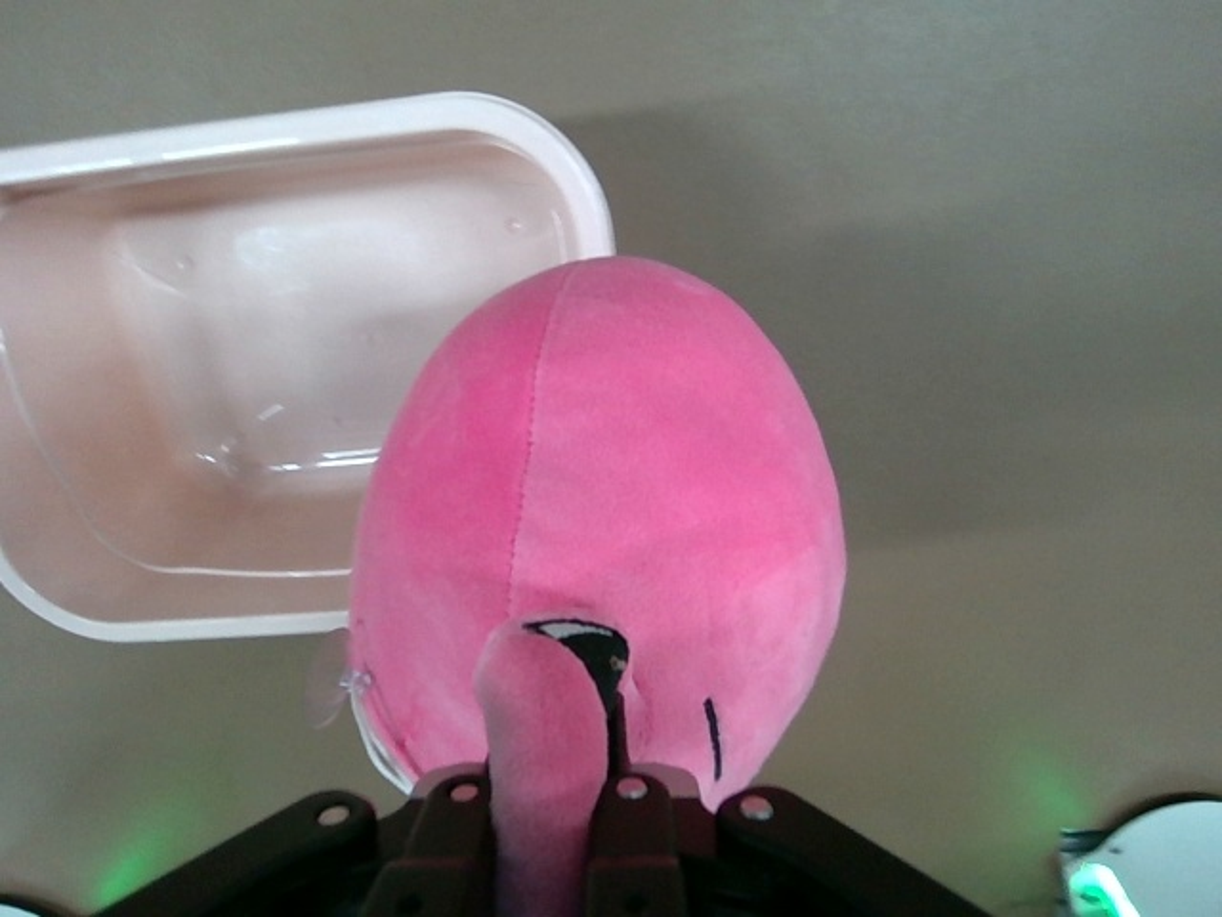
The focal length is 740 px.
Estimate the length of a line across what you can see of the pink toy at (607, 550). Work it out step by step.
True span ≈ 14.6 cm
Edges: (370, 727), (804, 404)
Apparent span = √((804 − 370)² + (727 − 404)²) = 541 px
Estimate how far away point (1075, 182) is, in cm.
41.4
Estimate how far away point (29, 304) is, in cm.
37.9
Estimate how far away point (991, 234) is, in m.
0.427
